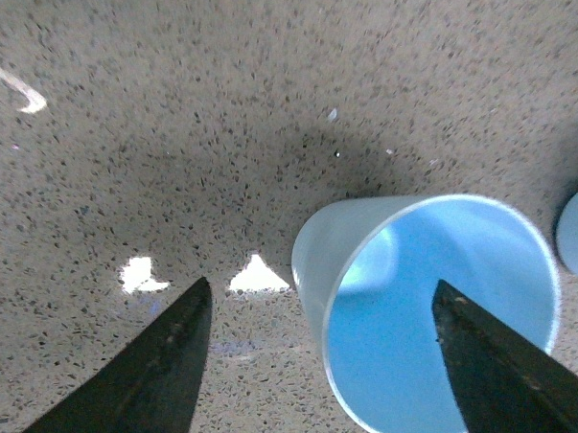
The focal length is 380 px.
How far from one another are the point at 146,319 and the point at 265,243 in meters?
0.065

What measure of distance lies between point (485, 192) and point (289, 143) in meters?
0.112

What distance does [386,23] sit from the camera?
0.618 feet

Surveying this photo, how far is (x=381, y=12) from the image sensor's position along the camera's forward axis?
0.615 ft

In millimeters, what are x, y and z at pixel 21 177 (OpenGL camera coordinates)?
(-112, 16, -158)

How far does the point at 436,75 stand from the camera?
196 millimetres

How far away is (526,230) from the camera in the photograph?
0.113 metres

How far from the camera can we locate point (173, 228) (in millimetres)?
174

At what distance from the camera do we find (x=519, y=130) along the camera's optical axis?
0.689 ft

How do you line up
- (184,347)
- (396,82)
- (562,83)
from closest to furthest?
(184,347) → (396,82) → (562,83)

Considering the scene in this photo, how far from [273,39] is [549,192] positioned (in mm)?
174

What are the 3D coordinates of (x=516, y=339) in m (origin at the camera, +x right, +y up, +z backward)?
(0.046, -0.025, -0.077)

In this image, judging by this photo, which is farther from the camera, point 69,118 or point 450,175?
point 450,175

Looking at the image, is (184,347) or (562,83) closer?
(184,347)

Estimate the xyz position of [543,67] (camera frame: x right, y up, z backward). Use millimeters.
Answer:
(138, 81, -210)

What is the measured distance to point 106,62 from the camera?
0.530ft

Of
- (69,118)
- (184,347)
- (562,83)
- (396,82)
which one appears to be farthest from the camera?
(562,83)

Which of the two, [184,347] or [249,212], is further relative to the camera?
[249,212]

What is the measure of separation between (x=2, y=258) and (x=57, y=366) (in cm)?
5.3

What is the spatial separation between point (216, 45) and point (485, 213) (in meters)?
0.131

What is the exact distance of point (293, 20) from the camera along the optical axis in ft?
0.584

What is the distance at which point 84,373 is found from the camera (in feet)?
0.560

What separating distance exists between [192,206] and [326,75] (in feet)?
0.291
